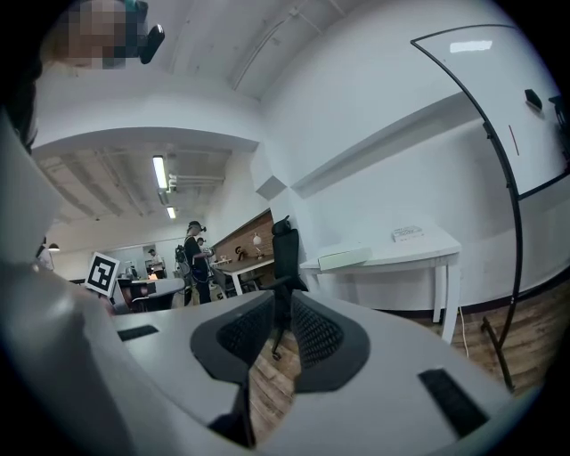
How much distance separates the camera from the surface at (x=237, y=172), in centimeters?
about 260cm
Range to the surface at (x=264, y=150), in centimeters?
about 144cm
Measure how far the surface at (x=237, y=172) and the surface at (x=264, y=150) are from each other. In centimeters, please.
about 140cm
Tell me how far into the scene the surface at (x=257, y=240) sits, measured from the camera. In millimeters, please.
about 2043mm
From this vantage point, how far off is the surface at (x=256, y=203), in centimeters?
about 214cm
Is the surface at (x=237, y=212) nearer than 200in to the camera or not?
yes
